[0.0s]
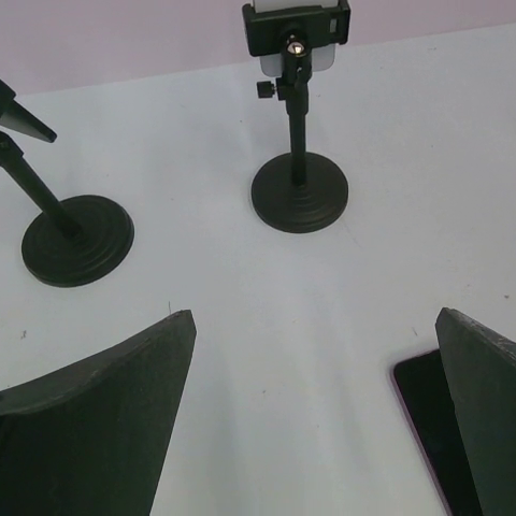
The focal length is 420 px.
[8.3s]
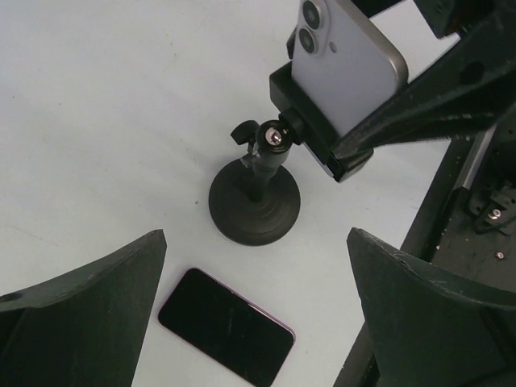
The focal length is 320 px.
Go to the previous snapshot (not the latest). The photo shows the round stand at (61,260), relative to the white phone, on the left.
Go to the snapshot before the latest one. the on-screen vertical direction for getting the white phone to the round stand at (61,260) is down
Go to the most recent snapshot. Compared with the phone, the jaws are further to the right in the image.
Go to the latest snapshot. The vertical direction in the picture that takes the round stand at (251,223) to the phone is down.
